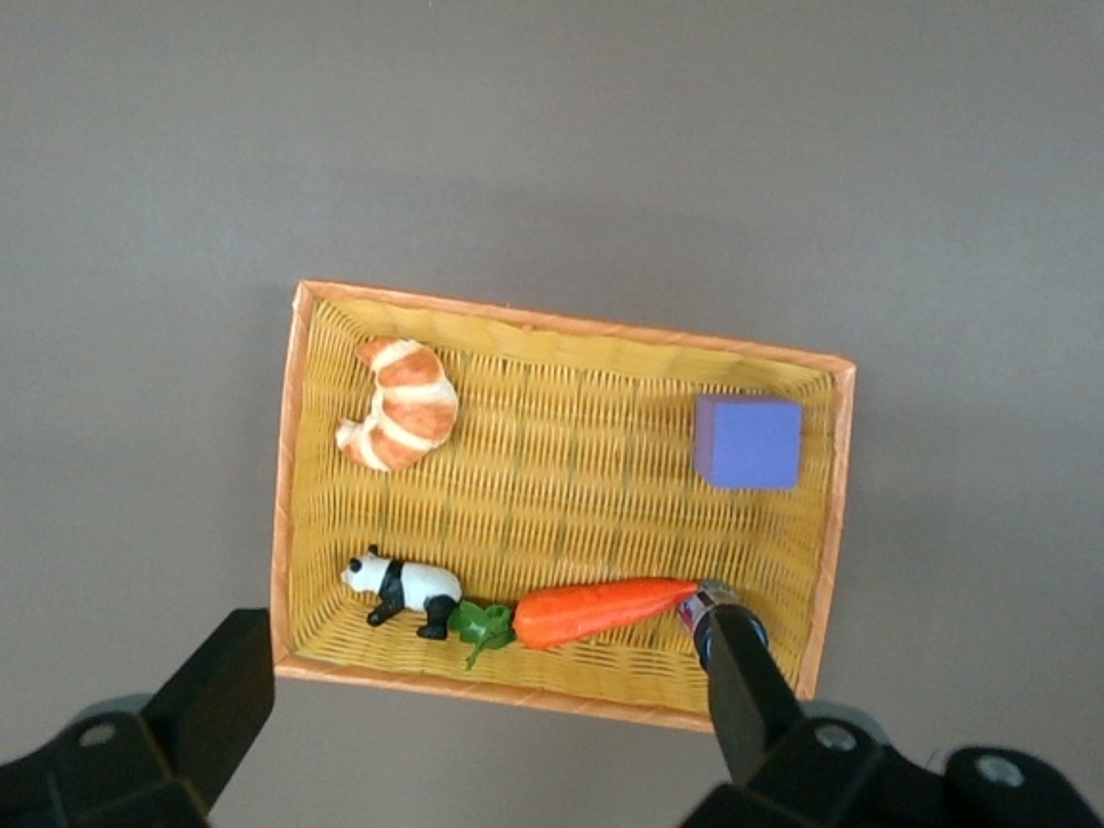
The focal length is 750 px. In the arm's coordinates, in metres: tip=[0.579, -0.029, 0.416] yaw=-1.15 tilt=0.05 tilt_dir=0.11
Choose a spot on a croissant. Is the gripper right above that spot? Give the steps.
Croissant: at (413, 411)
Spot straight below the gripper: (517, 433)
Offset right in the picture ≈ -0.072 m
Offset up in the picture ≈ 0.023 m
Picture right, in the arm's axes = (cos(yaw), sin(yaw)) = (cos(-1.15), sin(-1.15)) = (0.408, -0.913)
Picture up, in the arm's axes = (-sin(yaw), cos(yaw)) = (0.913, 0.408)
Move = offset right × picture right + offset up × picture up = -0.072 × (0.408, -0.913) + 0.023 × (0.913, 0.408) = (-0.008, 0.075) m
New position = tip + move = (0.579, -0.029) + (-0.008, 0.075) = (0.571, 0.046) m
Distance to move = √((-0.008)² + 0.075²) = 0.075 m
Lined up (within 0.02 m)? 0.075 ≥ 0.02, so no
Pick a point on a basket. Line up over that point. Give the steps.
Basket: at (562, 482)
Spot straight below the gripper: (517, 433)
Offset right in the picture ≈ 0.035 m
Offset up in the picture ≈ -0.039 m
Picture right, in the arm's axes = (cos(yaw), sin(yaw)) = (cos(-1.15), sin(-1.15)) = (0.408, -0.913)
Picture up, in the arm's axes = (-sin(yaw), cos(yaw)) = (0.913, 0.408)
Move = offset right × picture right + offset up × picture up = 0.035 × (0.408, -0.913) + (-0.039) × (0.913, 0.408) = (-0.021, -0.048) m
New position = tip + move = (0.579, -0.029) + (-0.021, -0.048) = (0.558, -0.077) m
Distance to move = √((-0.021)² + (-0.048)²) = 0.052 m
Already lined up (within 0.02 m)? 0.052 ≥ 0.02, so no
